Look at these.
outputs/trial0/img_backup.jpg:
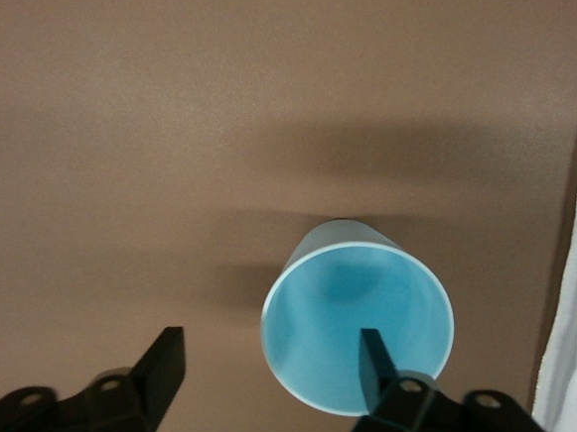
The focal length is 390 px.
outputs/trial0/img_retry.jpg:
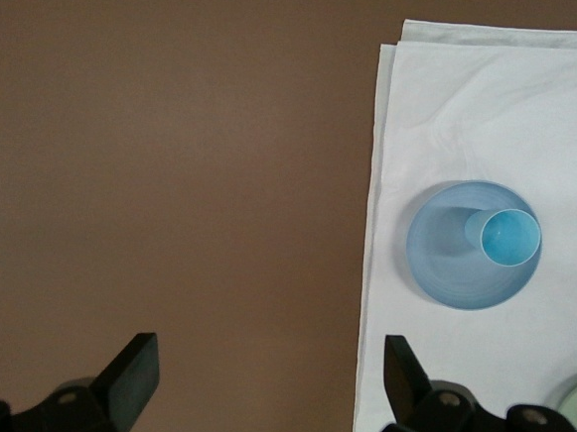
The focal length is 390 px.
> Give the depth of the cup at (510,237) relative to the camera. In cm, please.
54 centimeters.
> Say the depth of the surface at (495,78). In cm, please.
It's roughly 55 centimeters from the lens.
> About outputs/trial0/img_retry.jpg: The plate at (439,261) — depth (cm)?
59 centimeters.
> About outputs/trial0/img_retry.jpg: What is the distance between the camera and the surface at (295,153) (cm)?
Looks like 59 centimeters.
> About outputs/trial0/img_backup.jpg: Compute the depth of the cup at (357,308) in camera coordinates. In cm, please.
The cup at (357,308) sits about 23 centimeters away.
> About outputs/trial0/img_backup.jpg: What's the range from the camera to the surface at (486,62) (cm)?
Close to 20 centimeters.
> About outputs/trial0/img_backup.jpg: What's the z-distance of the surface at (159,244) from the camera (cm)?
I'd estimate 24 centimeters.
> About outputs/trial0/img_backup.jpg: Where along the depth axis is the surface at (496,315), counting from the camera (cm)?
Looks like 23 centimeters.
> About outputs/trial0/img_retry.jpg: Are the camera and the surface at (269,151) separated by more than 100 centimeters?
Nope.
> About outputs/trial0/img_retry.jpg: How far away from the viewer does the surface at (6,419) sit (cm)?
Maybe 10 centimeters.
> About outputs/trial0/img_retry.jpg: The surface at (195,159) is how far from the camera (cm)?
The camera is 61 centimeters from the surface at (195,159).
